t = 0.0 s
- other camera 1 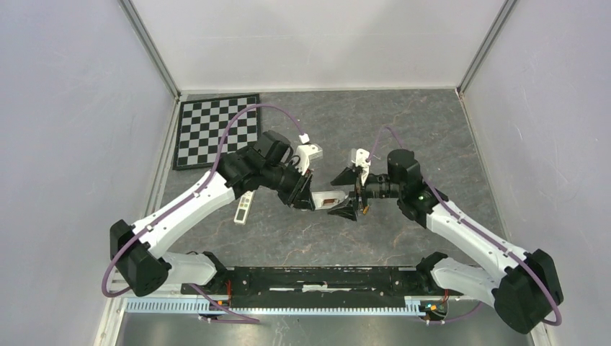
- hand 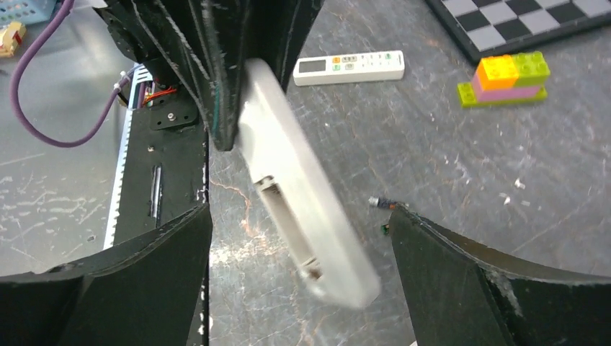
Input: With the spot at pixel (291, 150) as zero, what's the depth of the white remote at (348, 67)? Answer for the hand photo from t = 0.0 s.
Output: by 10.8 inches
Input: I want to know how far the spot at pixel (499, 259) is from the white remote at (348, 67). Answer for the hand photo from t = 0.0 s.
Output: They're about 14.6 inches apart.
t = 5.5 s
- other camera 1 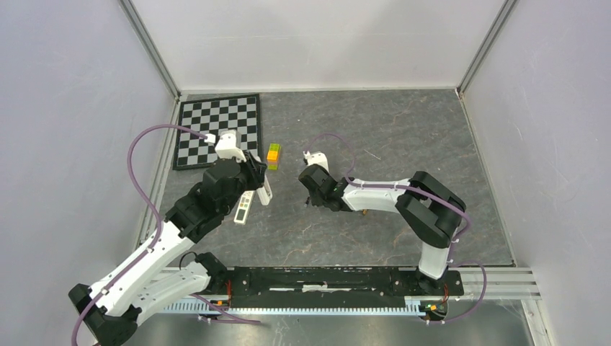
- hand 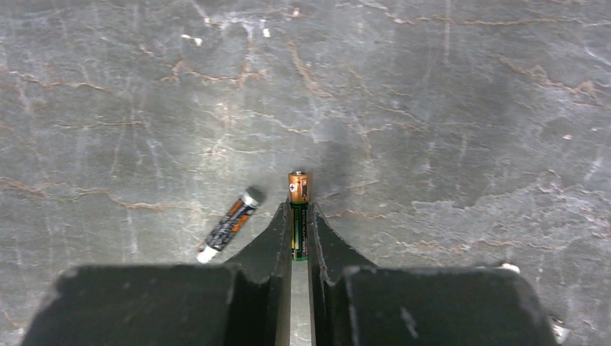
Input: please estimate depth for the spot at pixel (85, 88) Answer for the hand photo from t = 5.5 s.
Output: Its depth is about 5.8 inches.
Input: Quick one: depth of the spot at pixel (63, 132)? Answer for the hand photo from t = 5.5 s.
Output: Estimated at 5.9 inches.
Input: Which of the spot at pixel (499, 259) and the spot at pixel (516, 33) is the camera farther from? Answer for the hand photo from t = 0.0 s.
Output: Farther: the spot at pixel (516, 33)
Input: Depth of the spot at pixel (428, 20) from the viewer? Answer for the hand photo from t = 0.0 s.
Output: Depth: 18.2 inches.
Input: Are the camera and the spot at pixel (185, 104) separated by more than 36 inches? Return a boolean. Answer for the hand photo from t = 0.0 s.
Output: False
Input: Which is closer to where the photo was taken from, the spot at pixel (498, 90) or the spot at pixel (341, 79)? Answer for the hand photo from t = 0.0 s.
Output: The spot at pixel (498, 90) is closer to the camera.
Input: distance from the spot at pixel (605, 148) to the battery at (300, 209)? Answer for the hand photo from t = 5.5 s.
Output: It's about 5.7 inches.
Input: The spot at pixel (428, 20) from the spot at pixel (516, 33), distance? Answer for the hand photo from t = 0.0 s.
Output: The distance is about 4.7 inches.
